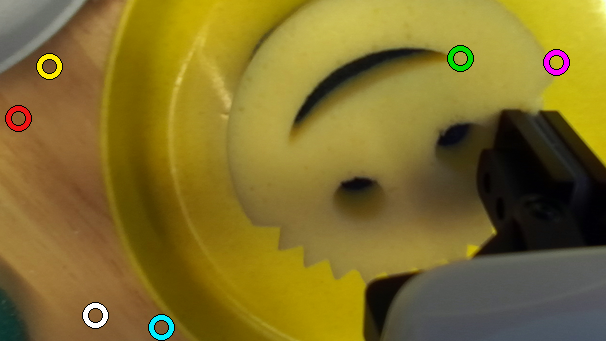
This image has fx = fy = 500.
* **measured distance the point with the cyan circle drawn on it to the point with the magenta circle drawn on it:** 20 centimeters
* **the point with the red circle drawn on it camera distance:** 19 centimeters
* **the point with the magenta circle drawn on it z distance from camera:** 18 centimeters
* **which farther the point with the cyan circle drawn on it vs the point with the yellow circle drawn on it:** the point with the cyan circle drawn on it
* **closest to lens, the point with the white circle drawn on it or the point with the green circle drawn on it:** the point with the green circle drawn on it
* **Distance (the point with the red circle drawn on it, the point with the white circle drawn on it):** 9 centimeters
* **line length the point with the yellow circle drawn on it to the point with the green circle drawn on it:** 14 centimeters
